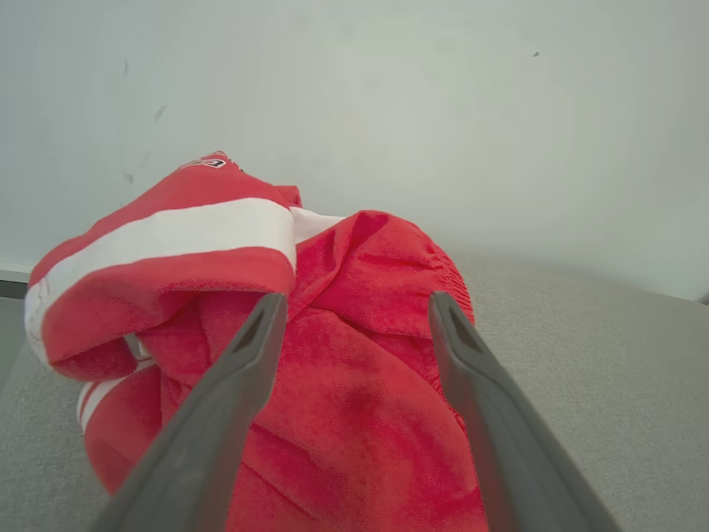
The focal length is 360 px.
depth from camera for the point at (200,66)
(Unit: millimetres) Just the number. 374
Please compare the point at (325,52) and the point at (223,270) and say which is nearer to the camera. point at (223,270)
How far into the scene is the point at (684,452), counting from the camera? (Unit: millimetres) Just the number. 248
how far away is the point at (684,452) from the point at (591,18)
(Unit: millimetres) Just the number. 408
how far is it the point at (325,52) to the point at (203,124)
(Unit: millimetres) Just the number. 153
